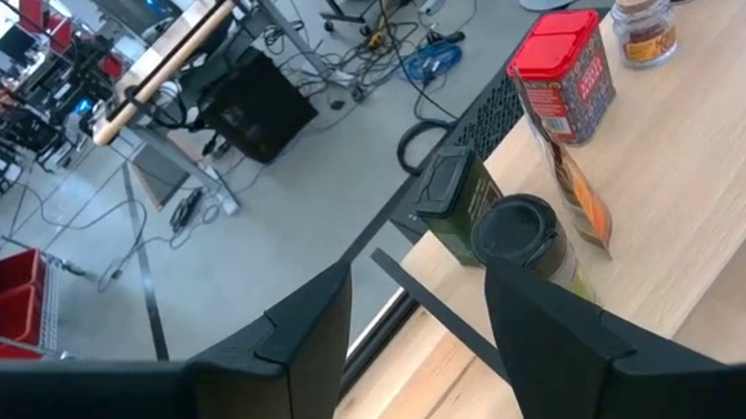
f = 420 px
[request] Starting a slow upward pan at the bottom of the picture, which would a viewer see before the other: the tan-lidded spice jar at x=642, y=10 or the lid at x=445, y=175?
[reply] the lid
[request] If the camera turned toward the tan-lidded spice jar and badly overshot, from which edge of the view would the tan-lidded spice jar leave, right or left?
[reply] left
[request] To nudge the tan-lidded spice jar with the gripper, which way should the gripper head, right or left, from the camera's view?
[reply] right
